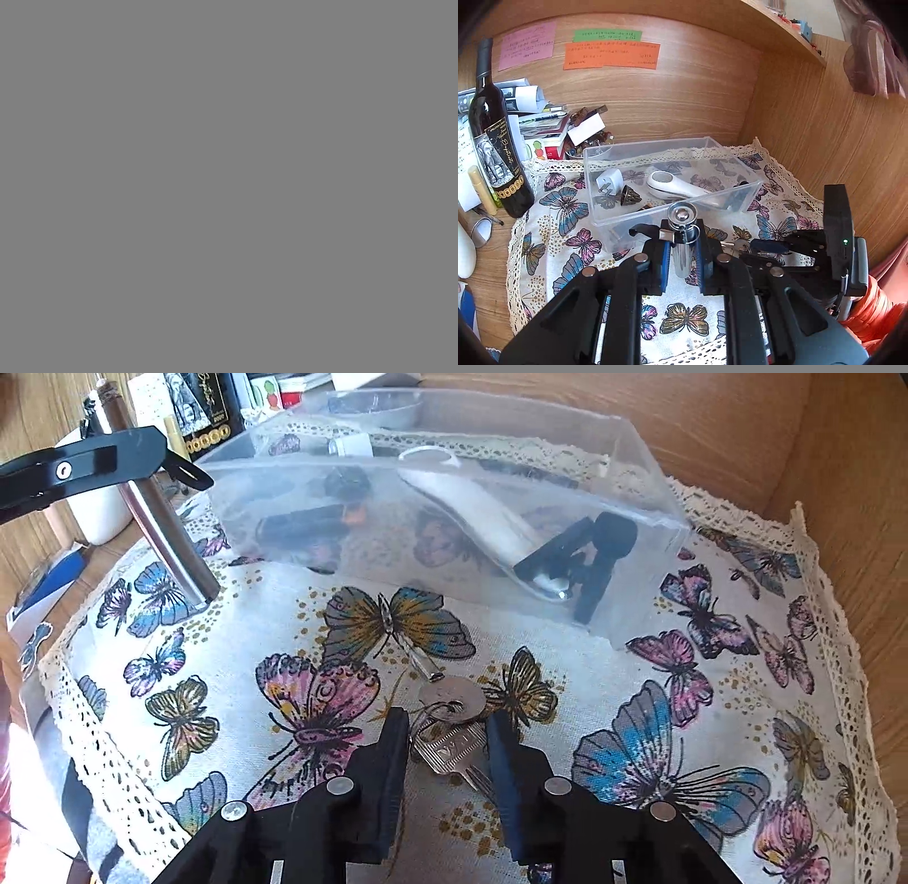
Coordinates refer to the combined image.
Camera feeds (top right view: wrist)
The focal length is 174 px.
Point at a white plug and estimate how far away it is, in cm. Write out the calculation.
Pixel: (610, 180)
Endpoints: (607, 169), (614, 196)
Span in the image = √((614 - 607)² + (196 - 169)²) = 28 px
True span ≈ 4.5 cm
Depth = focal length · true span / span in the image = 174 · 4.5 / 28 = 28.0 cm
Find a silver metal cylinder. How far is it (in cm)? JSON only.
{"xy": [682, 241], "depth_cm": 10.6}
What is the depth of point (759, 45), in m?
0.331
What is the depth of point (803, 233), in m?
0.197
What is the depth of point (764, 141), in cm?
46.5
